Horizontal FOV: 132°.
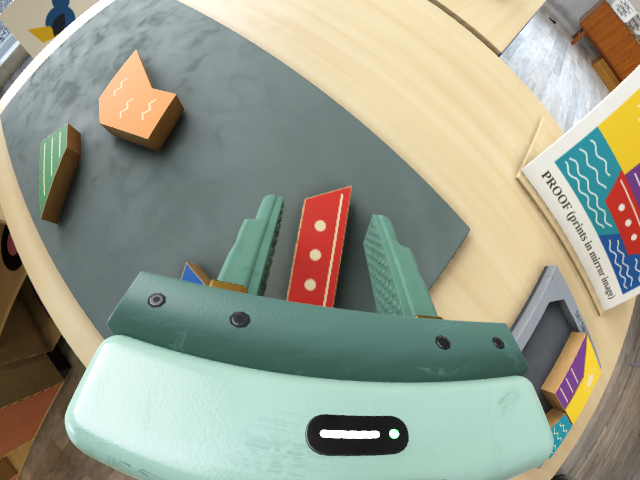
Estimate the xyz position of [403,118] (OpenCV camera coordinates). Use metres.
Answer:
(0.077, -0.113, 0.233)

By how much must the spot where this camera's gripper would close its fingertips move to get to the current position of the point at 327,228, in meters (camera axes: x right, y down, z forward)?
(0.002, 0.003, 0.025)

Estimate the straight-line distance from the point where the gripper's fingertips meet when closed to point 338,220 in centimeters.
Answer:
2.8

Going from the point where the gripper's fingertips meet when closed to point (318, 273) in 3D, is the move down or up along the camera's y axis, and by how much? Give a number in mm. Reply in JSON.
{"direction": "down", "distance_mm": 32}

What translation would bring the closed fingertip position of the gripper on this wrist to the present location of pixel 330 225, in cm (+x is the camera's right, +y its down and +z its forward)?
(0.4, 0.1, 2.6)

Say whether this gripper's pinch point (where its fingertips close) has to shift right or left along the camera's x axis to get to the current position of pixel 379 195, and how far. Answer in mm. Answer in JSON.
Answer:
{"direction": "right", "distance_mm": 43}

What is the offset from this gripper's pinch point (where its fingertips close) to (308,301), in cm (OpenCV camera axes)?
(-1.0, 4.9, 1.7)

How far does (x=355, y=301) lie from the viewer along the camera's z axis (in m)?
0.197

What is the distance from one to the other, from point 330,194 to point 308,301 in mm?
70

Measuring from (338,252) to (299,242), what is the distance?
0.084 ft

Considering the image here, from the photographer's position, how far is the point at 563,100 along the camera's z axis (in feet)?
4.771

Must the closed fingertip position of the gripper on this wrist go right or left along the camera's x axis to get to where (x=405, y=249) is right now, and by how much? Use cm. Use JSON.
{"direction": "right", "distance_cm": 3.6}

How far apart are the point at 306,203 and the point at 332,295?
0.200 ft

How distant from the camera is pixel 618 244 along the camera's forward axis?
19.3cm

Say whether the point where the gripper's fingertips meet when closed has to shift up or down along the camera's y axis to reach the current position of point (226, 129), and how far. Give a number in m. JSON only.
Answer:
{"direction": "up", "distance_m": 0.078}

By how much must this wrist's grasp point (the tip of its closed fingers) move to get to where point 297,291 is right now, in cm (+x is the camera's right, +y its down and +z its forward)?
(-1.7, 4.2, 1.7)

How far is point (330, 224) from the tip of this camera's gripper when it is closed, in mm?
26

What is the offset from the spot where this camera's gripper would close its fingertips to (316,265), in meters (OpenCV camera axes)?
(-0.005, 0.027, 0.021)

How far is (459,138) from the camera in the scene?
0.784ft

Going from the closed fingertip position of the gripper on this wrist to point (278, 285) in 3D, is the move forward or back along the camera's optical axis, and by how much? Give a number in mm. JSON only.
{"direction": "forward", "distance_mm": 39}
